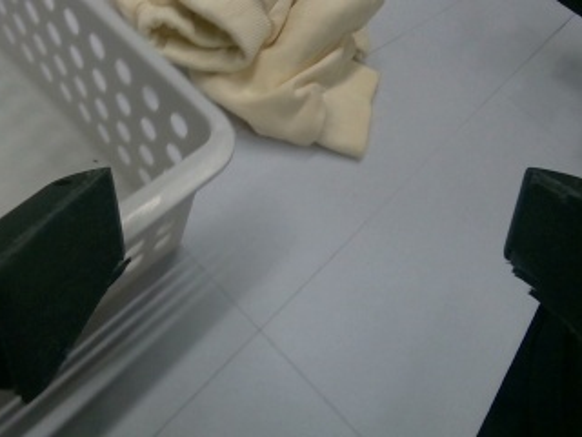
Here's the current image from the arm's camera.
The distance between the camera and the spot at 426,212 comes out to 25cm.
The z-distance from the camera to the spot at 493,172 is 29cm.
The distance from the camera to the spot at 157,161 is 16cm.
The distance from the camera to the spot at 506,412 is 20cm.
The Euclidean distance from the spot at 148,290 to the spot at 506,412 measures 19cm.
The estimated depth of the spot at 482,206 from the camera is 27cm.
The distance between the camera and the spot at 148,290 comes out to 18cm.
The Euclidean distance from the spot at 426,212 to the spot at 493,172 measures 8cm.
